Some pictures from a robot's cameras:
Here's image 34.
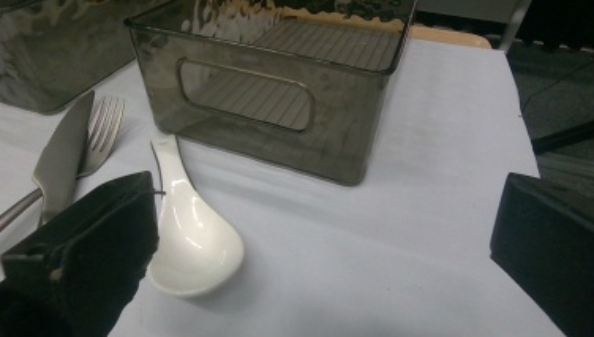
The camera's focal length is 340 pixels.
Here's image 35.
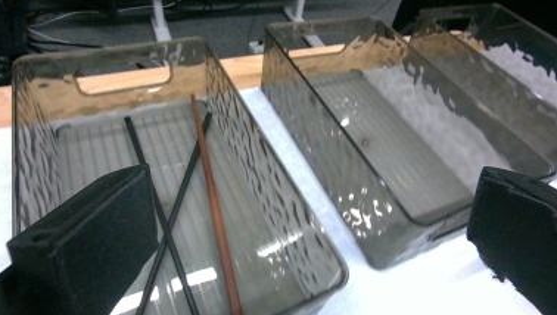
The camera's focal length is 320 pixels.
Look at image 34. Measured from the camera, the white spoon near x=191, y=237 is 7 in away.
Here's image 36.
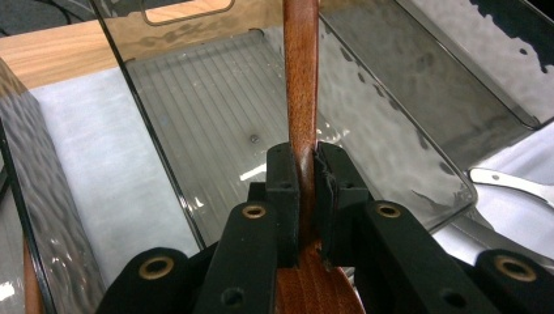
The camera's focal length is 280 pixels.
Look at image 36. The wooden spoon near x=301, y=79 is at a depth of 4 in.
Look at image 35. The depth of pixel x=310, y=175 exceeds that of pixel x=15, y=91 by 3 in.
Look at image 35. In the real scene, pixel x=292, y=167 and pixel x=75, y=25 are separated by 67 in, point to point.
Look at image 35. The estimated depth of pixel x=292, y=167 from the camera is 13 in.
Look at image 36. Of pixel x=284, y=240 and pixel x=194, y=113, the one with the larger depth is pixel x=194, y=113.
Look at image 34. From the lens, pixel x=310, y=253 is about 7 in away.
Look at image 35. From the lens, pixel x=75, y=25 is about 61 in away.
